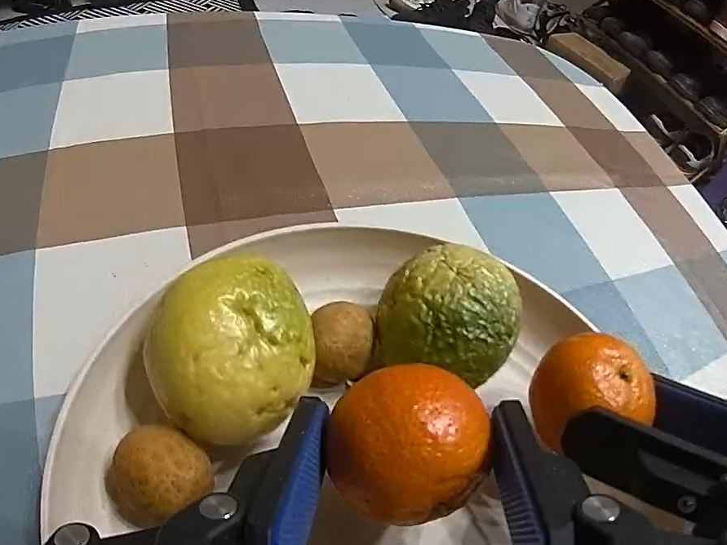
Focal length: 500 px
Input: Relative to the small orange at [406, 430], tell me if the brown fruit at [161, 474] is right or left in the image.
Output: Left.
Input: Is the small orange at [406, 430] too wide for gripper fingers that max out at 20 mm? (Y/N)
Output: Y.
